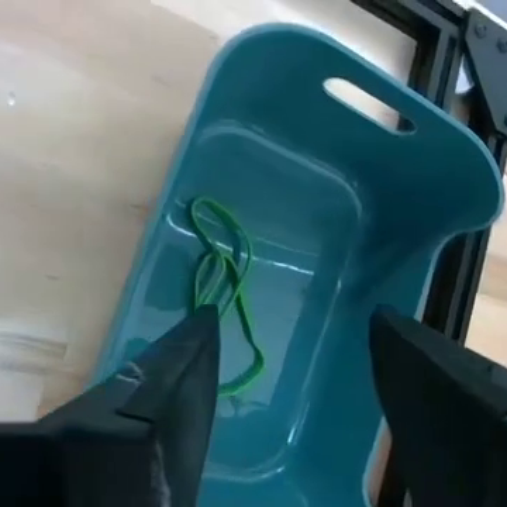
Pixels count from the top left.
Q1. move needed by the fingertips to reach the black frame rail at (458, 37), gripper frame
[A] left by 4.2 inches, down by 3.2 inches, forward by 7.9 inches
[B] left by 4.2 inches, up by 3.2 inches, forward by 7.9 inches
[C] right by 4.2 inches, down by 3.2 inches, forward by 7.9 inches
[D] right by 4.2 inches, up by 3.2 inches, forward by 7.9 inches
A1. D

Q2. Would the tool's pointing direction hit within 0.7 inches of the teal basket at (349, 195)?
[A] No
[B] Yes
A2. A

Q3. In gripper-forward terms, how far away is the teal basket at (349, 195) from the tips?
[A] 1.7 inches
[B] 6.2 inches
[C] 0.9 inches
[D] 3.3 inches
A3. B

